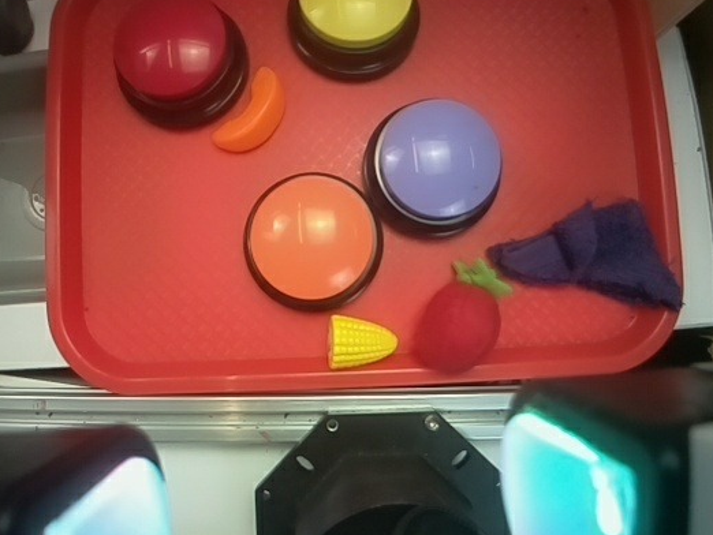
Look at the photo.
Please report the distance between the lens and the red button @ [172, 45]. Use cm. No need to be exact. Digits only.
26
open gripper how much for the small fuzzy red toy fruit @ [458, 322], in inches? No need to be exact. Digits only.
2
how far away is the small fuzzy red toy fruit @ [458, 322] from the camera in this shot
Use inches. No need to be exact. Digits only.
10
